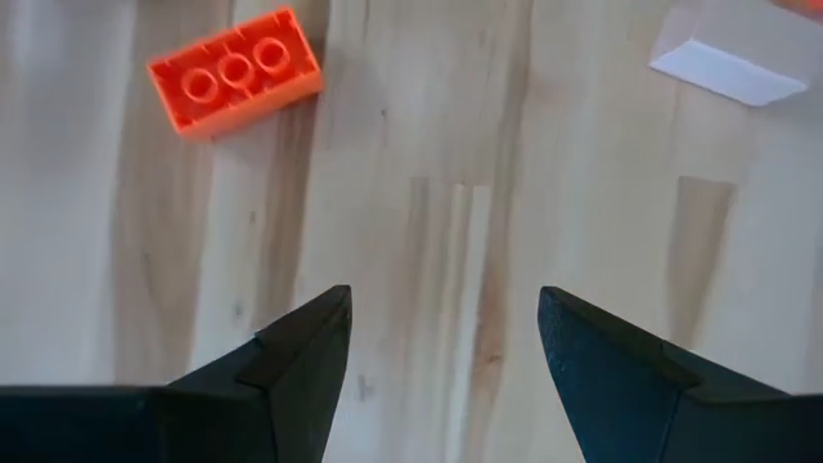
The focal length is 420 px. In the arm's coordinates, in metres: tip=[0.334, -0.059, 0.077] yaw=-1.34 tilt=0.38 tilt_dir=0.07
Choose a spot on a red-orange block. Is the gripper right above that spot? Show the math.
Red-orange block: at (235, 76)
Where the gripper would land: (424, 280)
Offset right in the image ≈ -0.082 m
Offset up in the image ≈ 0.087 m
Image right, in the arm's axes = (cos(yaw), sin(yaw)) = (cos(-1.34), sin(-1.34)) = (0.229, -0.973)
Image up, in the arm's axes = (-sin(yaw), cos(yaw)) = (0.973, 0.229)
Move = offset right × image right + offset up × image up = -0.082 × (0.229, -0.973) + 0.087 × (0.973, 0.229) = (0.066, 0.100) m
Goal = tip + move = (0.334, -0.059) + (0.066, 0.100) = (0.400, 0.041) m
Distance to move = √(0.066² + 0.100²) = 0.120 m
Lined up (within 0.02 m)? 0.120 ≥ 0.02, so no
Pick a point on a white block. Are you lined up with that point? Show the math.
White block: at (741, 46)
Where the gripper would land: (424, 280)
Offset right in the image ≈ 0.135 m
Offset up in the image ≈ 0.102 m
Image right, in the arm's axes = (cos(yaw), sin(yaw)) = (cos(-1.34), sin(-1.34)) = (0.229, -0.973)
Image up, in the arm's axes = (-sin(yaw), cos(yaw)) = (0.973, 0.229)
Move = offset right × image right + offset up × image up = 0.135 × (0.229, -0.973) + 0.102 × (0.973, 0.229) = (0.130, -0.108) m
Goal = tip + move = (0.334, -0.059) + (0.130, -0.108) = (0.464, -0.167) m
Distance to move = √(0.130² + (-0.108)²) = 0.169 m
Lined up (within 0.02 m)? 0.169 ≥ 0.02, so no
